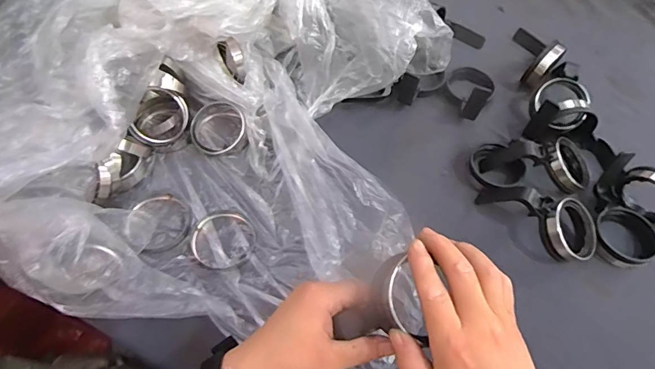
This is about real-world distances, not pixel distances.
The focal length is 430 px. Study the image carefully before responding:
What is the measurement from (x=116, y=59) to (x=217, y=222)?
0.666 feet

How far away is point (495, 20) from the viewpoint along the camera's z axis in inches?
28.10

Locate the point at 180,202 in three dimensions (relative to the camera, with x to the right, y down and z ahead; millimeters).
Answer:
(-174, 21, 502)

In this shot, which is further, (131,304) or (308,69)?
(308,69)

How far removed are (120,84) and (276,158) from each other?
7.42 inches

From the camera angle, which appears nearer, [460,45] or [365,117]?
[365,117]

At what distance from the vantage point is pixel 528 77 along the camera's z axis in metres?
0.617

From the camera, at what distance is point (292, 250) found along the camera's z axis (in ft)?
1.577

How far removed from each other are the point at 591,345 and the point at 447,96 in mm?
367

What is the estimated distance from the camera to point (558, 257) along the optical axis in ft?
1.642

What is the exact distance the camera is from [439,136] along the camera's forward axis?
59.4 cm

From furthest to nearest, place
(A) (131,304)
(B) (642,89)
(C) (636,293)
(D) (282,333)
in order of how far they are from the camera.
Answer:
1. (B) (642,89)
2. (C) (636,293)
3. (A) (131,304)
4. (D) (282,333)

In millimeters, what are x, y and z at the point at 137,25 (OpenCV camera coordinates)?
(-207, -172, 463)

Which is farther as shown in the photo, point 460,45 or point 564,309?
point 460,45

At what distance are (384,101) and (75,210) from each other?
40.8 cm

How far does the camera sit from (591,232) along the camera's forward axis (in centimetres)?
49.5

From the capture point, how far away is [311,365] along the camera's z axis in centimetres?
30.8

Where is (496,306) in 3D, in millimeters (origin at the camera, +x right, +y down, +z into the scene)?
(114, 82, 289)

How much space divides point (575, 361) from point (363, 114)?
38.1 centimetres

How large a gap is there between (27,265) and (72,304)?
0.201 ft

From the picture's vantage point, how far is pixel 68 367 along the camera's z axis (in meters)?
0.747

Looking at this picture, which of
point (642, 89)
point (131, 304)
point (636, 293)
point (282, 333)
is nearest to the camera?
point (282, 333)

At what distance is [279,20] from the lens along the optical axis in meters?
0.576
